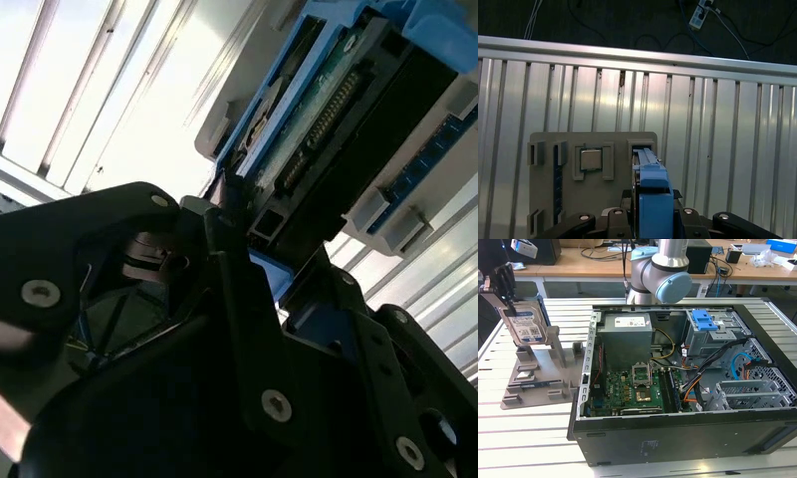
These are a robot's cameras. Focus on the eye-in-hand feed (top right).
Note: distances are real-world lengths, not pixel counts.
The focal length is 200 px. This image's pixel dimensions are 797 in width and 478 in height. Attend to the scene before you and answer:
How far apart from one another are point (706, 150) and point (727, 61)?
0.158m

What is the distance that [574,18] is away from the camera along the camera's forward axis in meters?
1.189

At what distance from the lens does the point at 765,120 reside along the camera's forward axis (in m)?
0.342

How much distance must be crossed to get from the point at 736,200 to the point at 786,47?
1.323m

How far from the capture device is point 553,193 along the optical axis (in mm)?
302

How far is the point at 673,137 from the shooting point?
0.336 m

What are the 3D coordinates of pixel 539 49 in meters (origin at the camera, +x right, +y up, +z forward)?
(-0.164, 0.123, 0.332)

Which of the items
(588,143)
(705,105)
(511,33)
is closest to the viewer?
(588,143)

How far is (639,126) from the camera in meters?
0.334

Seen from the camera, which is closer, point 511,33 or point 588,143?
point 588,143

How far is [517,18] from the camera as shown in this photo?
3.901ft

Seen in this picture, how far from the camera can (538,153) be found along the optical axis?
303mm

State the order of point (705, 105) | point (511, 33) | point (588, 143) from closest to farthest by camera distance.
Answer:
point (588, 143)
point (705, 105)
point (511, 33)

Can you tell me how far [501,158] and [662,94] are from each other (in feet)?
0.947

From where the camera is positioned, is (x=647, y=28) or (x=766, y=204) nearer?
(x=766, y=204)

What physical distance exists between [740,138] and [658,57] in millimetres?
199

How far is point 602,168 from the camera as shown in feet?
1.031

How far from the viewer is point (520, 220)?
0.322 metres

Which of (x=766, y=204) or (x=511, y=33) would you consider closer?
(x=766, y=204)

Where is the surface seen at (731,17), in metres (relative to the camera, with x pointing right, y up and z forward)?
(0.583, 0.653, 1.209)

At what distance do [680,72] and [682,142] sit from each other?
12.0cm

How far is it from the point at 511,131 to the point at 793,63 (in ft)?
5.055

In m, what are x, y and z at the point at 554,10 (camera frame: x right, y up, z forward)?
(-0.498, 0.685, 1.190)
